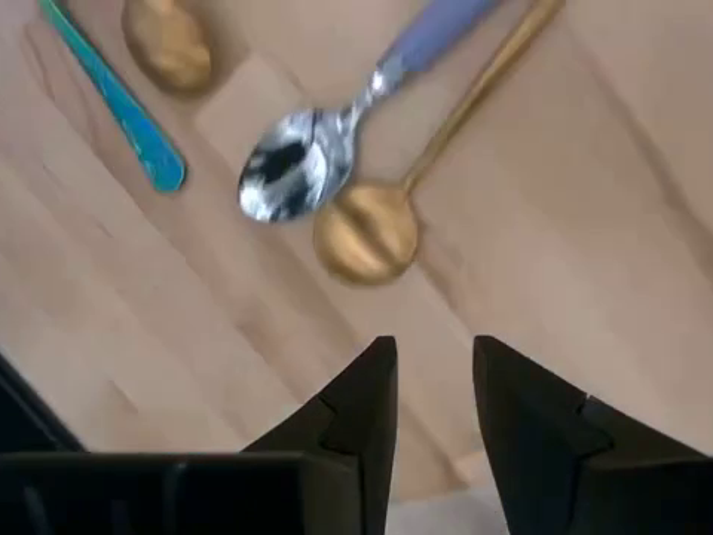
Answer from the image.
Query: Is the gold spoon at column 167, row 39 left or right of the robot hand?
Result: left
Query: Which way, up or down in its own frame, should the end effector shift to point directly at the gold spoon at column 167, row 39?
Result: up
